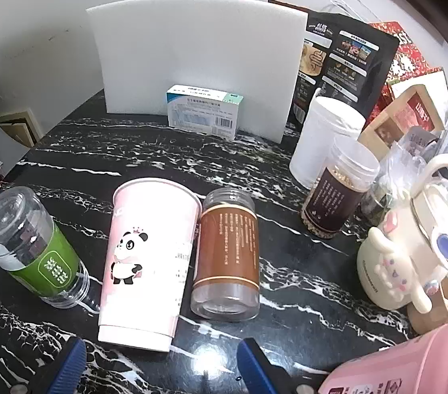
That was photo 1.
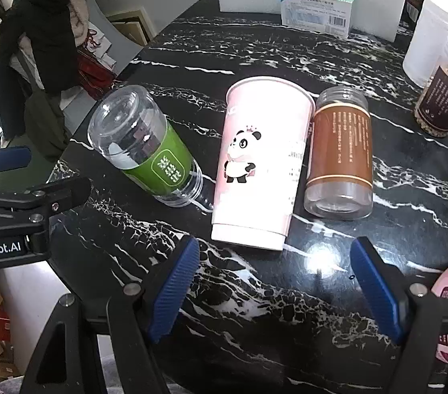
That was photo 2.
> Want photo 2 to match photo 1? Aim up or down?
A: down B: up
B: up
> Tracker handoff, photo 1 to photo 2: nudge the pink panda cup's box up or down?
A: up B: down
A: up
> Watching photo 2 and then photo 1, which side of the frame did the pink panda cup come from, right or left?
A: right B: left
A: right
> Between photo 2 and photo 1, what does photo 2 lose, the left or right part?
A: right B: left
A: right
